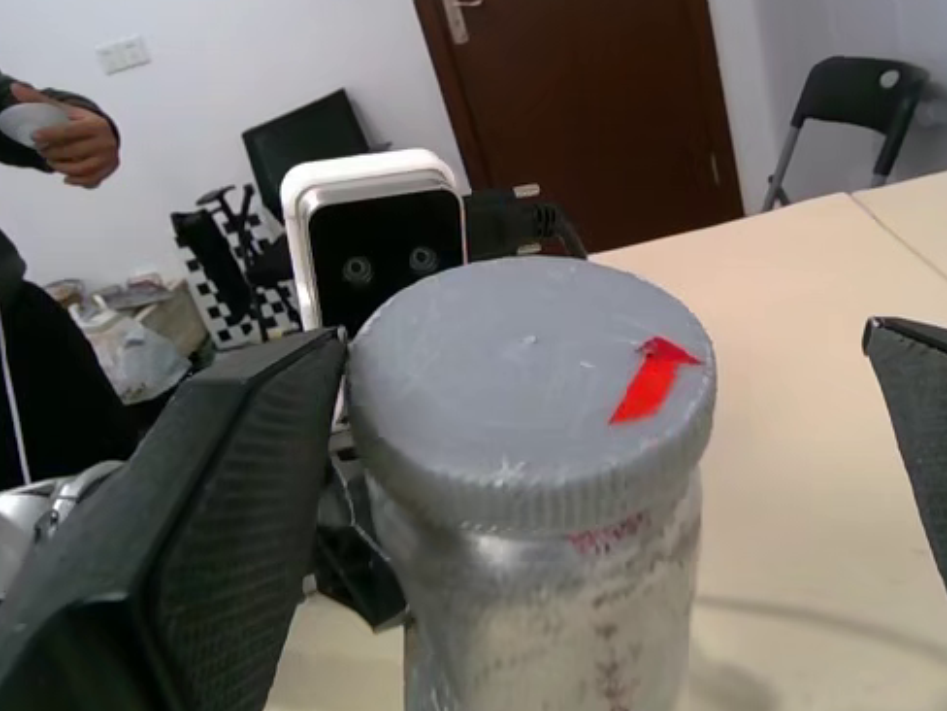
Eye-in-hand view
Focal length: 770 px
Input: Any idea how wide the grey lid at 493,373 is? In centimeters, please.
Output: Approximately 4.4 centimeters.
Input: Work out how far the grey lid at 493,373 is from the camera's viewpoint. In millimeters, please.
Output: Approximately 93 millimeters.
